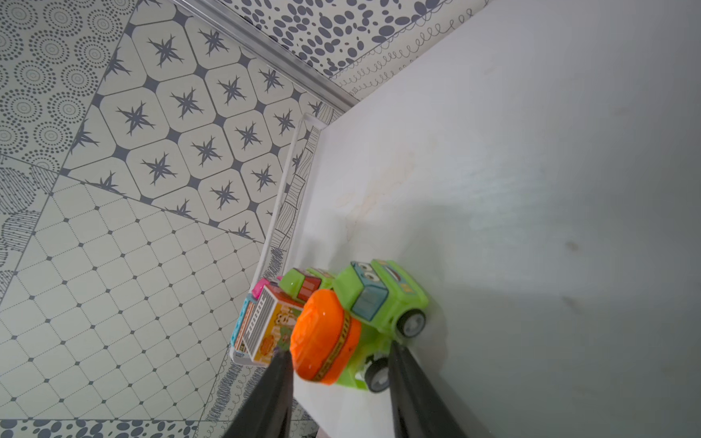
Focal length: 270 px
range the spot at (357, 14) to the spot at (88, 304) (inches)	23
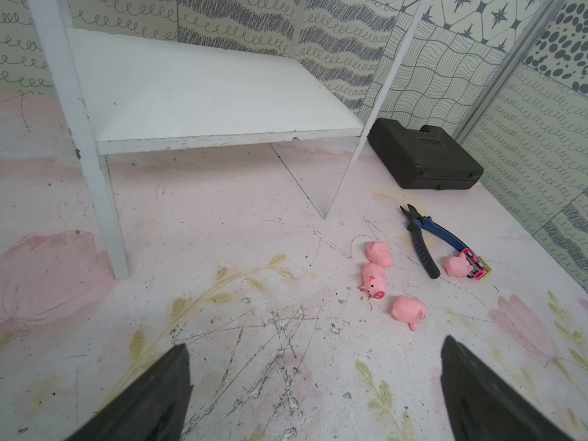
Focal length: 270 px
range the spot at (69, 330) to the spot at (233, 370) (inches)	6
